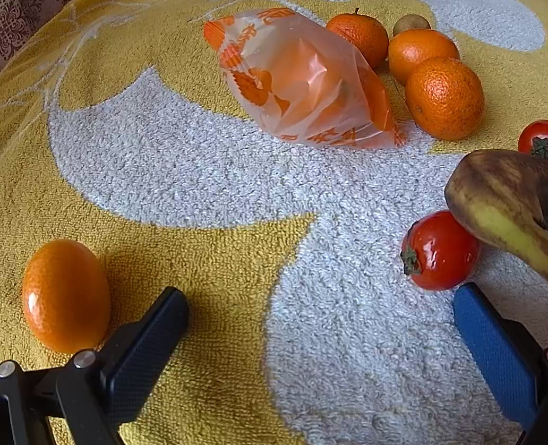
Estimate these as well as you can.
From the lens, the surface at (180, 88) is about 18 centimeters away.
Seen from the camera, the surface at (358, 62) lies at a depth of 11 centimeters.
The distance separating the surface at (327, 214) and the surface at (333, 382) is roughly 6 centimeters.
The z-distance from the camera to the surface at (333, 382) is 9 centimeters.
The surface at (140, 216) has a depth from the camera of 14 centimeters.
